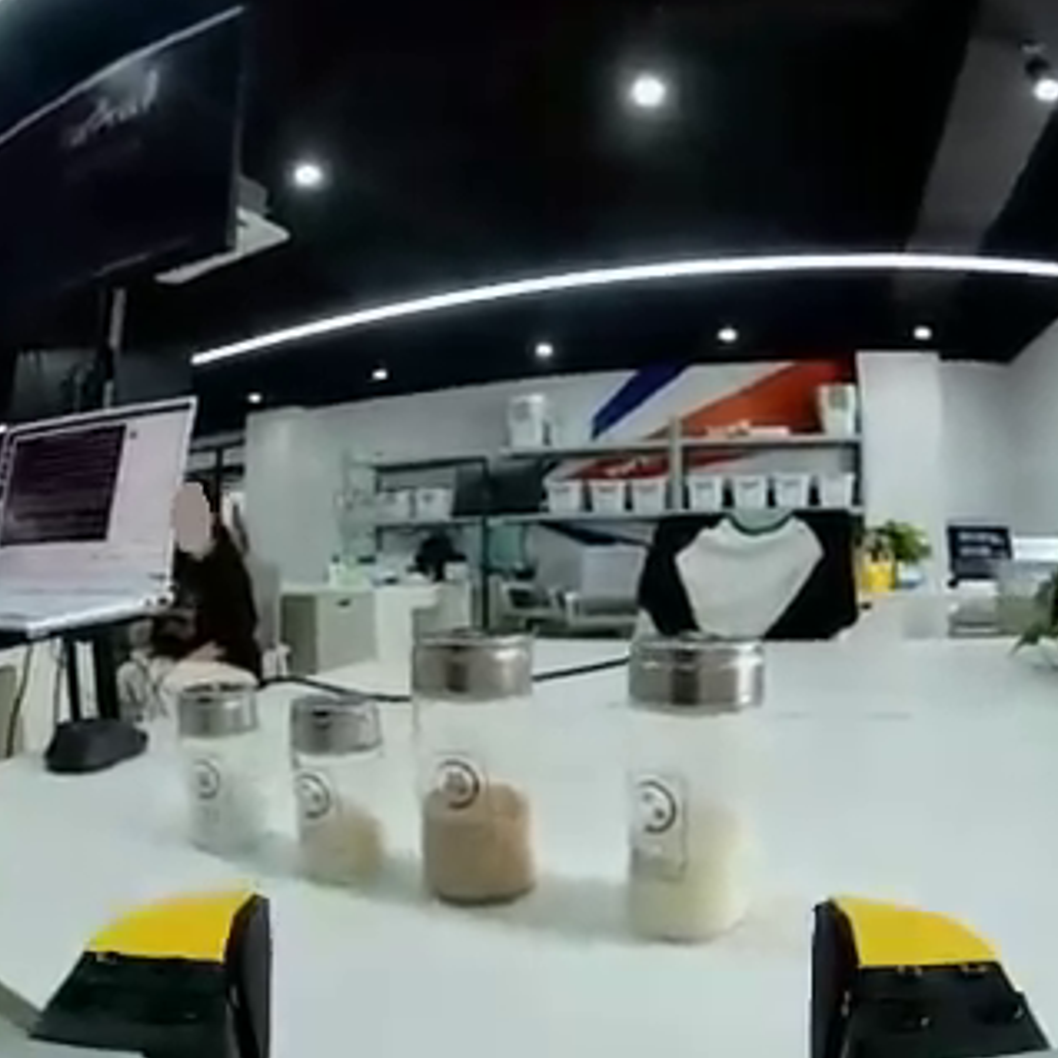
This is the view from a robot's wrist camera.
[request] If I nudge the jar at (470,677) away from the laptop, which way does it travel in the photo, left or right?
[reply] right
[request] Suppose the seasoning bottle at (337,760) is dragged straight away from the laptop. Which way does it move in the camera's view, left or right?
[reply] right
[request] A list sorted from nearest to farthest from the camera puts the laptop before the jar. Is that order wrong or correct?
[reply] wrong
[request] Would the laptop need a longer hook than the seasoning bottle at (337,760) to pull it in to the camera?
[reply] yes
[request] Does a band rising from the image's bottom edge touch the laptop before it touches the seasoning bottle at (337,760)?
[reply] no
